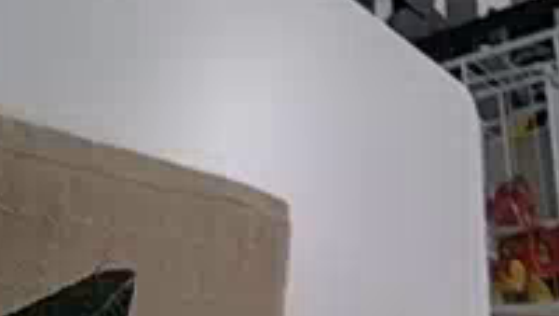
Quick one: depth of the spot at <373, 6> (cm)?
207.6 cm
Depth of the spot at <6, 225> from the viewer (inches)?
11.5 in
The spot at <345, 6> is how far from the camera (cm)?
51.5 cm
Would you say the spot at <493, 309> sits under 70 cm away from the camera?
no
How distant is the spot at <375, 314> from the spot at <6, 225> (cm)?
27.7 cm
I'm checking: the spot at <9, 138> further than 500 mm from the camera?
no
